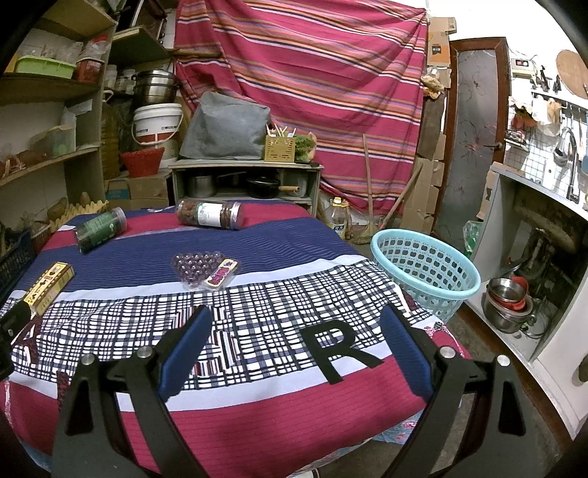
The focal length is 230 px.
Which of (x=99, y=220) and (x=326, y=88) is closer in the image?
(x=99, y=220)

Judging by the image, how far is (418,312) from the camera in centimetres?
26.8

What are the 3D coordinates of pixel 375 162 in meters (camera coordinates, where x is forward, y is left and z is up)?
(1.618, -0.631, 0.618)

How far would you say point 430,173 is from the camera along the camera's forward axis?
1.653 meters

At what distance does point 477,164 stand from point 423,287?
1591 mm

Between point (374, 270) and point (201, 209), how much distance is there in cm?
35.6

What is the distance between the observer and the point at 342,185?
1618mm

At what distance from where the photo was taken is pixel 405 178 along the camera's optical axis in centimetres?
172.6

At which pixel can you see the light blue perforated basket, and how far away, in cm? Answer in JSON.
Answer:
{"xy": [426, 274], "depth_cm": 50.8}

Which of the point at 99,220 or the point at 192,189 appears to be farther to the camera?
the point at 192,189

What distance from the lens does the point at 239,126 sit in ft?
3.302

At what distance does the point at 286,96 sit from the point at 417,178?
1311mm

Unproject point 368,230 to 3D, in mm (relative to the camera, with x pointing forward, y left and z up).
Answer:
(1687, -567, 89)

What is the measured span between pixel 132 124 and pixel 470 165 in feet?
7.535

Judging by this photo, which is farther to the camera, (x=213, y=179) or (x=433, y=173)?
(x=433, y=173)

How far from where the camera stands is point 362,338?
0.780 feet

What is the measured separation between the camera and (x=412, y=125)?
151.1cm

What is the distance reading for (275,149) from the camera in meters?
1.074
